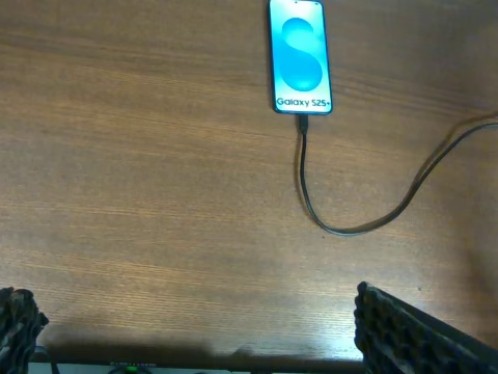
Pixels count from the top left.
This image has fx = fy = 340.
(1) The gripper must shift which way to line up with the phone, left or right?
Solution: Right.
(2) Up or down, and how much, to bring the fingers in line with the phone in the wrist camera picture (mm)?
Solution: Up by 46 mm.
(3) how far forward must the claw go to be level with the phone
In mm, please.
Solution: Roughly 395 mm.
